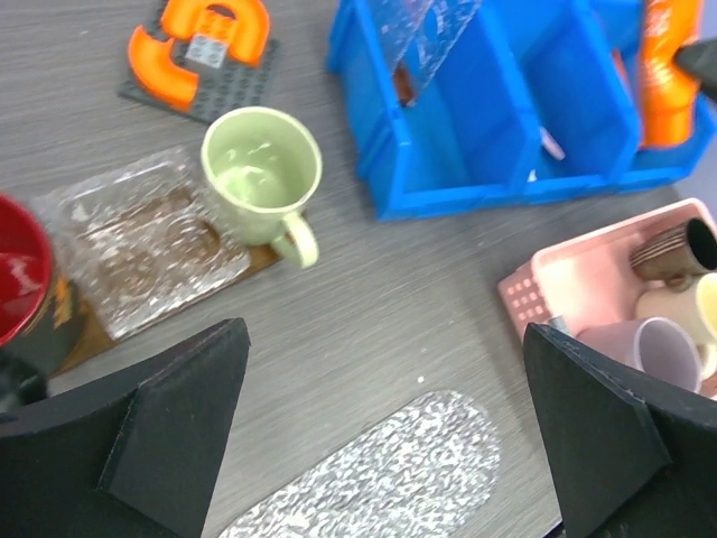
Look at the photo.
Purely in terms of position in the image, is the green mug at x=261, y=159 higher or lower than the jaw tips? higher
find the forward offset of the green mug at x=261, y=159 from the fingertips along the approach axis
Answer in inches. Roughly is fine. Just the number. 11
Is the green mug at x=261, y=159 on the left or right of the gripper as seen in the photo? left
